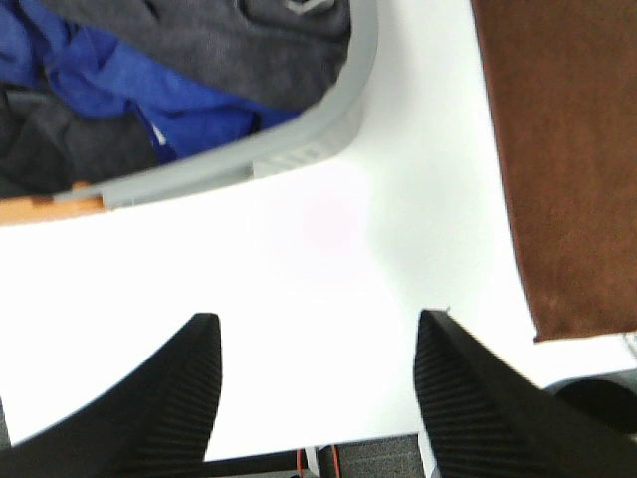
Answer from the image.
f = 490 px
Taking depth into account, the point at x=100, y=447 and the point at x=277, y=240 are 32 cm apart.
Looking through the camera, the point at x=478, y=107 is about 36 cm away.
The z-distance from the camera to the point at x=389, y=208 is 37 cm.
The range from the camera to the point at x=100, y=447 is 7 cm.
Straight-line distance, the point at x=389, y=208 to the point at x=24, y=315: 31 cm.
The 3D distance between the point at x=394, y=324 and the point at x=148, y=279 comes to 20 cm.
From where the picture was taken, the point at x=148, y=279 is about 40 cm away.
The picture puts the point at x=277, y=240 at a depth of 38 cm.
